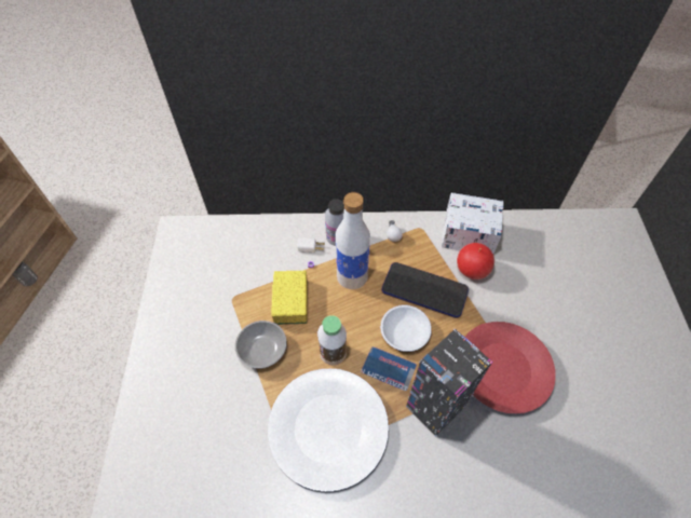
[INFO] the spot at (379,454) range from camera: 0.80 metres
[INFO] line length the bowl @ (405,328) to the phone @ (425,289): 0.09 metres
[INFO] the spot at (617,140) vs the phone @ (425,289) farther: The spot at (617,140)
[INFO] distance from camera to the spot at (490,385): 0.87 metres
